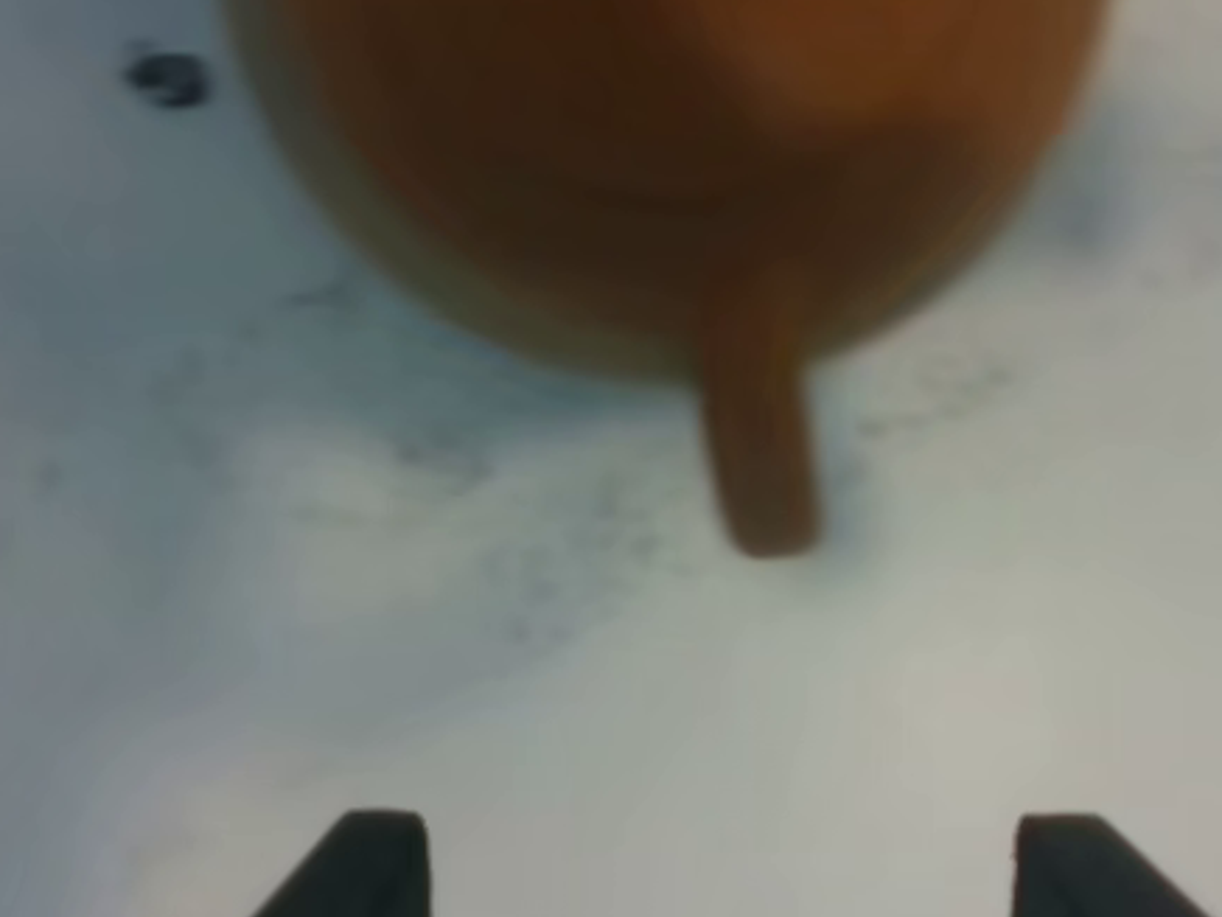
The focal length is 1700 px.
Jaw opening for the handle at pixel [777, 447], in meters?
My estimate is 0.014 meters.
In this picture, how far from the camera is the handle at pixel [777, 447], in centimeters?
22.9 centimeters, roughly.
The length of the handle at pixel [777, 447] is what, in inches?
It comes to about 1.5 inches.
